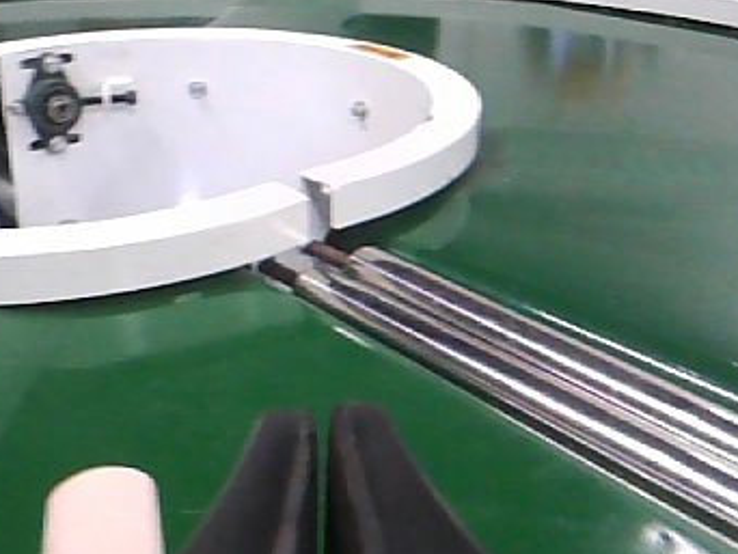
The distance between the lens and point (635, 39) is 50 in.
Measured from the camera, point (221, 231) is 26 in away.
In this image, the depth of point (469, 376) is roughly 22 in.
The distance from the camera to point (115, 158) is 46 in.
The range from the camera to point (534, 268) is 27 in.
The distance between the camera and point (342, 505) comes out to 4 in.
Point (115, 158) and point (221, 231) sit about 22 in from each other.
